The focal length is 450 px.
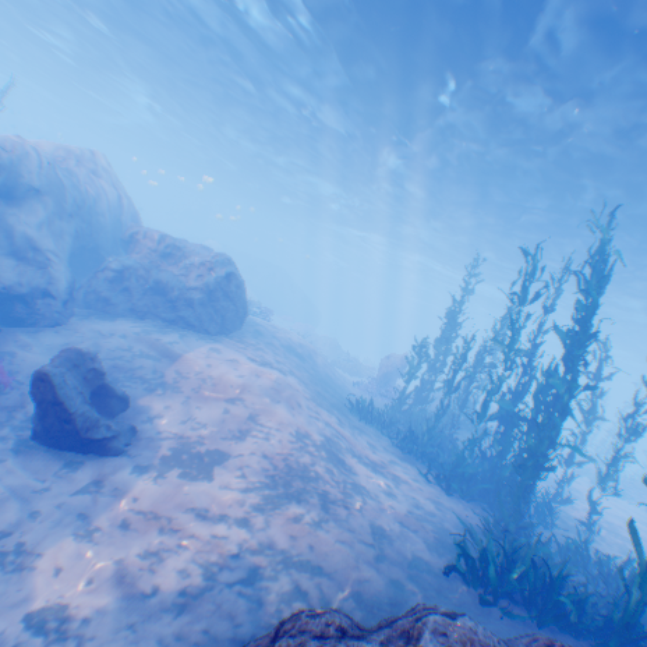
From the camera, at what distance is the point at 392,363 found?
2512 cm

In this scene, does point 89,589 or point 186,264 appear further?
point 186,264

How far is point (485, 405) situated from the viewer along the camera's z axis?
40.2 feet

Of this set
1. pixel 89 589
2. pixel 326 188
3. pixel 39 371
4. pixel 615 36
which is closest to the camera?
pixel 89 589

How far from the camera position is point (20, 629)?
5360mm

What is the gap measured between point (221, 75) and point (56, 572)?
24872 millimetres

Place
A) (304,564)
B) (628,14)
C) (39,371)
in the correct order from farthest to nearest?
(628,14) → (39,371) → (304,564)

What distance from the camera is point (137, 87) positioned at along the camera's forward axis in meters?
32.7

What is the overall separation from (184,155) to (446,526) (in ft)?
154

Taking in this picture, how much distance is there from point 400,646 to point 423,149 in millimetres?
22192

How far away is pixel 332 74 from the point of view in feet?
63.1

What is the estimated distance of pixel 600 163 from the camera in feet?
54.0

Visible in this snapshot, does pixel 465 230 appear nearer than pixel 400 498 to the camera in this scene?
No

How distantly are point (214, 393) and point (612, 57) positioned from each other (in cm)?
1395

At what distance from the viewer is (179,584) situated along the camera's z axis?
19.7 ft

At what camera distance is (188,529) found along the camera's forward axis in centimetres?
692

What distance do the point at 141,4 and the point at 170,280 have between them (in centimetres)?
1461

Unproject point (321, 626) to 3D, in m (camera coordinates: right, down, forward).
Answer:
(0.00, 2.61, 3.86)

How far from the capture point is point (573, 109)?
14.3 m

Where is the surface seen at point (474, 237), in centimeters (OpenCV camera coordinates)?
(1117, -628, 3171)

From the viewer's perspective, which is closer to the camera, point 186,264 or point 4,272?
point 4,272

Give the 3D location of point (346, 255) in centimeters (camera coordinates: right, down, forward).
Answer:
(367, -995, 6540)

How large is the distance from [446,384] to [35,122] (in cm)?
7842
